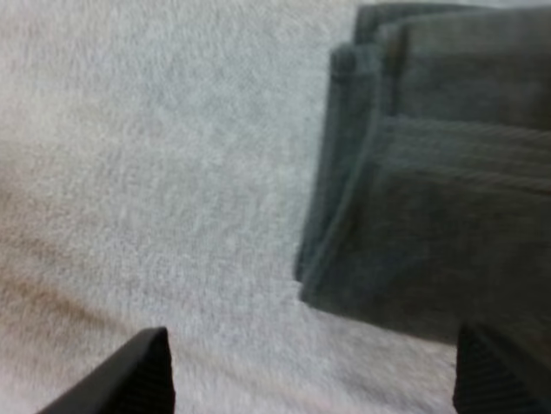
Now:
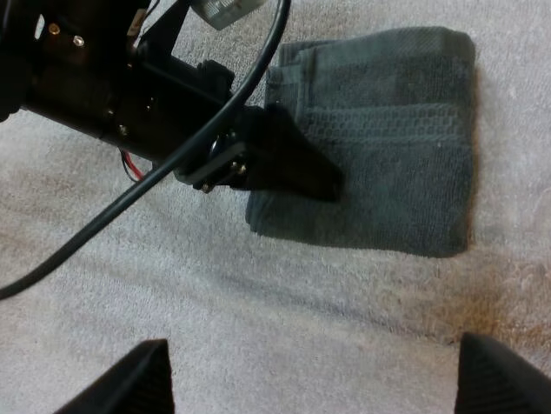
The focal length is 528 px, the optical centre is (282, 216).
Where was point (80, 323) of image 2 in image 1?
hidden
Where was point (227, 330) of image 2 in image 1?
out of view
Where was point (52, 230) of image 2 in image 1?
[43, 269]
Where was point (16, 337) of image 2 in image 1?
[10, 402]
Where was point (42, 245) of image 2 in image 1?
[31, 288]
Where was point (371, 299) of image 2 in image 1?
hidden
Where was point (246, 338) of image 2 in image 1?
out of view
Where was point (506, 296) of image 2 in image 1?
out of view
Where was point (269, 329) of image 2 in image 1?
out of view
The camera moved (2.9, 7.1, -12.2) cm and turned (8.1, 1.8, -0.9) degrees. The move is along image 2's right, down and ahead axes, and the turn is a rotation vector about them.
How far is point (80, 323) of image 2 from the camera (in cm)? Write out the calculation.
Match in image 1: hidden, so can't triangulate
Estimated depth ≈ 44.5 cm
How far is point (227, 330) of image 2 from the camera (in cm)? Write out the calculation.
Match in image 1: out of view, so can't triangulate
Estimated depth ≈ 40.0 cm
